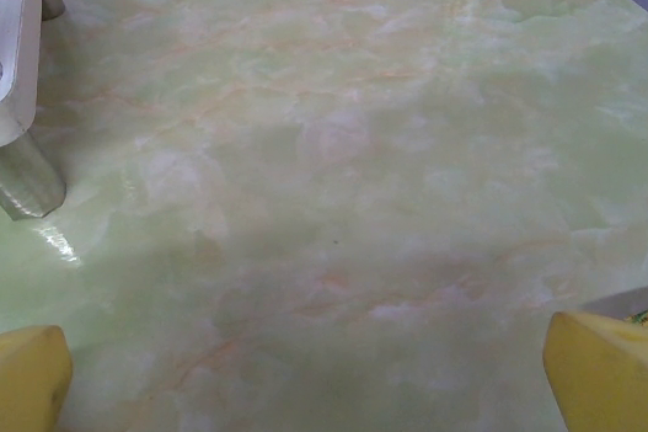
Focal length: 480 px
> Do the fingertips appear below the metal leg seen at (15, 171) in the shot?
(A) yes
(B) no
(A) yes
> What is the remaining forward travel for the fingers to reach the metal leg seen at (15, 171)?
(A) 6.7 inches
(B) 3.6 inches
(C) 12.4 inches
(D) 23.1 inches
(B) 3.6 inches
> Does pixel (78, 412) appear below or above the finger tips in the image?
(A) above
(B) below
(B) below
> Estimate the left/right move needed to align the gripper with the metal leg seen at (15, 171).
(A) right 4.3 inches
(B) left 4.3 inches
(B) left 4.3 inches
